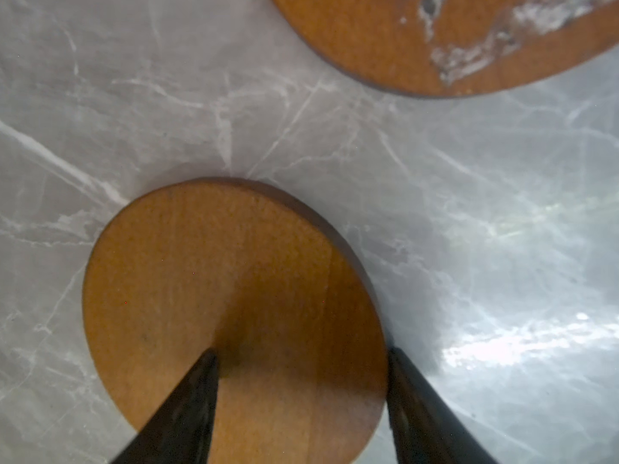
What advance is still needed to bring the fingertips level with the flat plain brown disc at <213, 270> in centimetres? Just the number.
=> 1.0
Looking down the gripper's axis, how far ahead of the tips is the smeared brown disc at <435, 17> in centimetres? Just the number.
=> 1.2
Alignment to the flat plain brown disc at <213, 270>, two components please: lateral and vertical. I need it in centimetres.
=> left by 2.7 and up by 3.0
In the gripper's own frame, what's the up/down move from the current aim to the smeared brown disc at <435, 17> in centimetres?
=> up by 9.3
